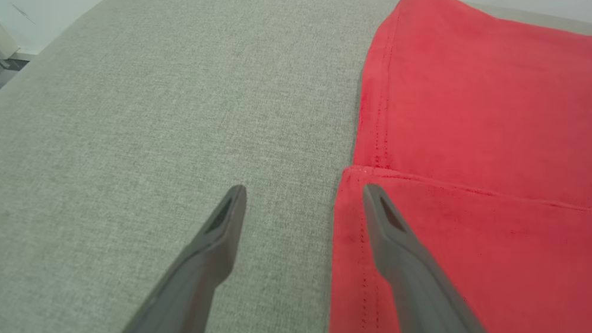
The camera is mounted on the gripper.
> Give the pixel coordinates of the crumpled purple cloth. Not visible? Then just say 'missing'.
missing
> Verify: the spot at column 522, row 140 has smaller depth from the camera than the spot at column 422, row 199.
no
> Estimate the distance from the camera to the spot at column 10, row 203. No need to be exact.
around 16 centimetres
